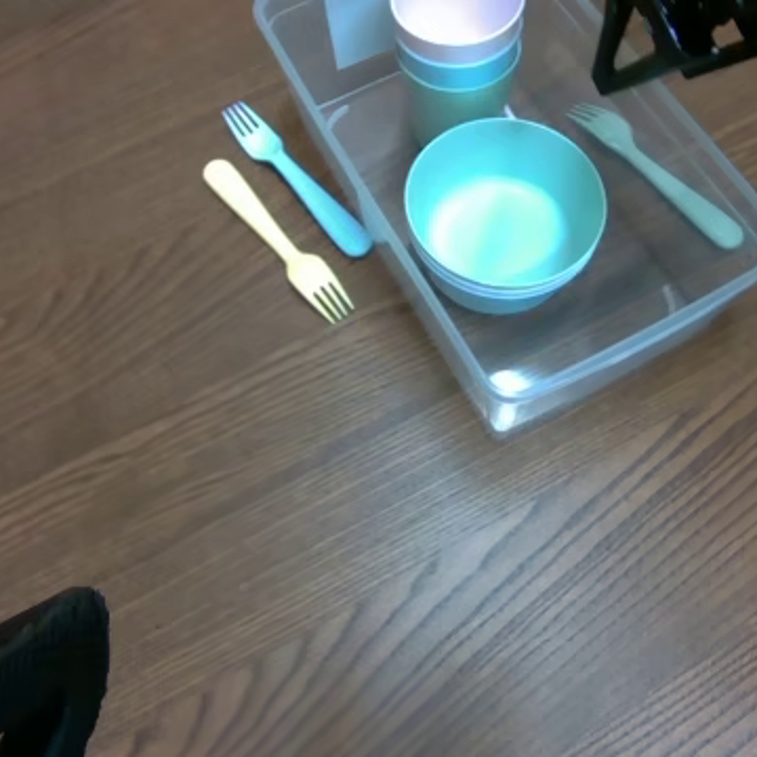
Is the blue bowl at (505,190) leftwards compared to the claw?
no

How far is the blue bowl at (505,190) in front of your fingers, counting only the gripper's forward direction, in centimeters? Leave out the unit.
39.5

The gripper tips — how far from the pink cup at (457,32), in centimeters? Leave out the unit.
36.5

